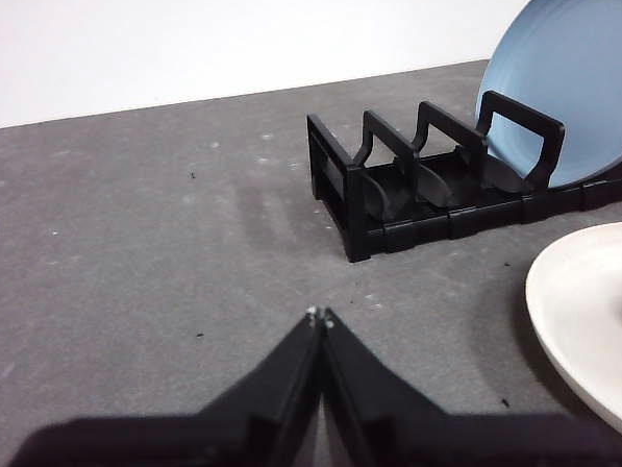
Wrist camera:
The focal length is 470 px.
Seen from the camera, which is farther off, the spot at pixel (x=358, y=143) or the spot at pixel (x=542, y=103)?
The spot at pixel (x=358, y=143).
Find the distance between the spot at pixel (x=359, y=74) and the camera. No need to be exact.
804 mm.
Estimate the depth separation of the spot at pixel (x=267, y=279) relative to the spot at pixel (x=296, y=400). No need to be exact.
261 mm.
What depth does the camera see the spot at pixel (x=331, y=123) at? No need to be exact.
619 mm.
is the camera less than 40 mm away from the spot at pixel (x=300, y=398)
No.
